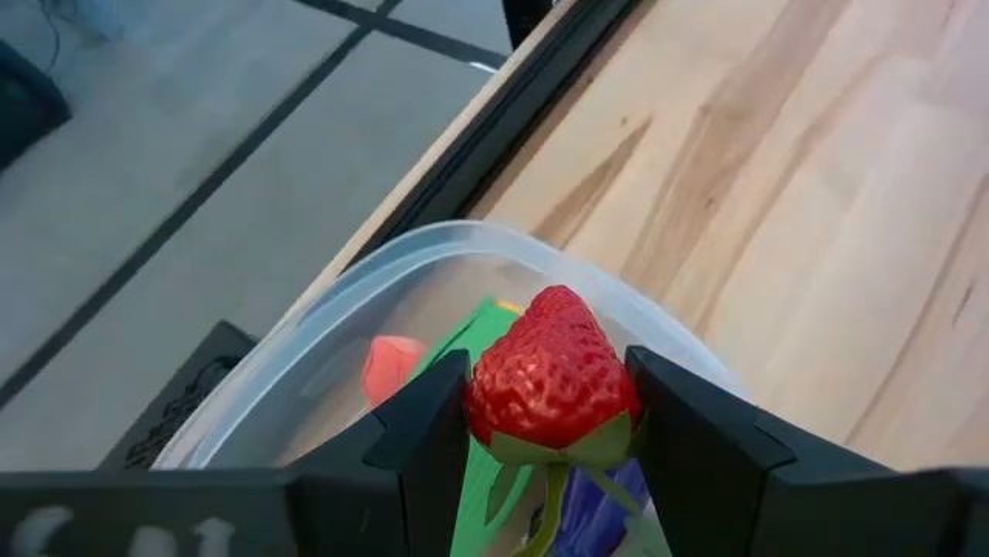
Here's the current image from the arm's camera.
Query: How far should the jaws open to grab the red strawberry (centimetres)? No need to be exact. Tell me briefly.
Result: Roughly 3 centimeters.
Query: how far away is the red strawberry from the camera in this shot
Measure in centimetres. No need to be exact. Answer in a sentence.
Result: Its depth is about 8 centimeters.
